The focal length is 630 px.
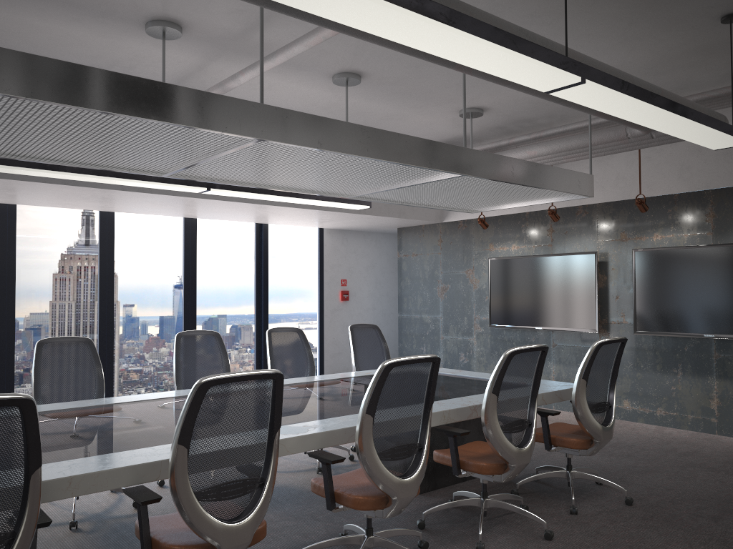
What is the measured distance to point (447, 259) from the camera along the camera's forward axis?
31.0ft

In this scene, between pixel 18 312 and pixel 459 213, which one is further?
pixel 459 213

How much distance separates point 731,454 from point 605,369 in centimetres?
219

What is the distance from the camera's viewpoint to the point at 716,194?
656cm

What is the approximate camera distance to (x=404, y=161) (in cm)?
405

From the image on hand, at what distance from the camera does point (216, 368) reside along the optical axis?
211 inches

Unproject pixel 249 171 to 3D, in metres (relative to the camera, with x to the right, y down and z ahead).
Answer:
(-0.81, -0.71, 4.37)

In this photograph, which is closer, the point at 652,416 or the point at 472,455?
the point at 472,455

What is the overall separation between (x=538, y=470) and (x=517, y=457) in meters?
1.34

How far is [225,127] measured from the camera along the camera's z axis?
325 cm

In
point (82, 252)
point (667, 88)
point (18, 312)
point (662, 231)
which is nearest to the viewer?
point (667, 88)

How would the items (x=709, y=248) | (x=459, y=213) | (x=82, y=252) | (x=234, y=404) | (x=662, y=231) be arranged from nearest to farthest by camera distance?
1. (x=234, y=404)
2. (x=709, y=248)
3. (x=662, y=231)
4. (x=82, y=252)
5. (x=459, y=213)

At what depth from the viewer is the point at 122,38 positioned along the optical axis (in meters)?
4.65

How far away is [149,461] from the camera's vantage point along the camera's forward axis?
273 cm

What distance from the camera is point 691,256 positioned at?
21.7 feet

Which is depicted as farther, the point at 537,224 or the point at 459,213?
the point at 459,213

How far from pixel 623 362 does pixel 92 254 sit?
6.65m

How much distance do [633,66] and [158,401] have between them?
15.0 feet

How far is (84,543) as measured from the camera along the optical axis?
12.3 ft

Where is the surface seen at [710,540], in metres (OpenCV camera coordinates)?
(2.03, 1.57, 3.75)

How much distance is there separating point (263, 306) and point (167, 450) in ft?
22.3

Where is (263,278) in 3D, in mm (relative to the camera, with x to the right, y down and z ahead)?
(-1567, 60, 9686)

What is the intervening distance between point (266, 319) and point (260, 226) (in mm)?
1418
